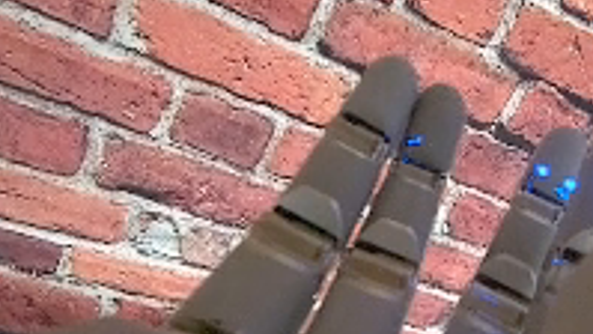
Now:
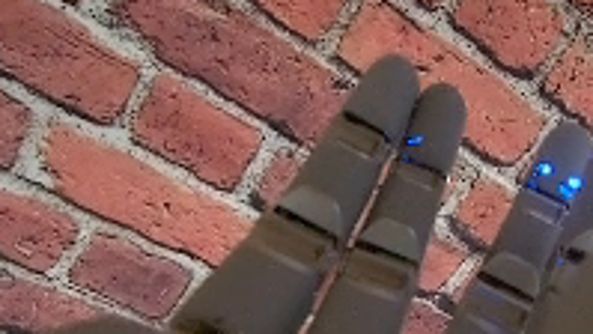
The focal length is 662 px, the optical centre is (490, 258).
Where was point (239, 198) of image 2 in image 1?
[308, 46]
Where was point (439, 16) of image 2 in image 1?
out of view
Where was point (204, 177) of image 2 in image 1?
[275, 29]
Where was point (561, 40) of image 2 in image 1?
out of view
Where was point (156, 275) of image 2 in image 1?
[243, 127]
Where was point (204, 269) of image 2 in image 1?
[283, 119]
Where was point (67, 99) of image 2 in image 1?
out of view
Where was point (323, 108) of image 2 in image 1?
out of view
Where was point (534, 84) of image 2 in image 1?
out of view
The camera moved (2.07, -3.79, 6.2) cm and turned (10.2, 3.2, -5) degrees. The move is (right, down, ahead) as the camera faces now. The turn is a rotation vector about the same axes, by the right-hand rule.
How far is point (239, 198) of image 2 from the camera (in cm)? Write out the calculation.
In image 1: (308, 46)
Lens distortion: small, but non-square pixels can throw off triangulation
Depth by eye ~ 54.7 cm
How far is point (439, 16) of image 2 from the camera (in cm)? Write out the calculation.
In image 1: out of view, so can't triangulate
Depth by eye ~ 51.7 cm
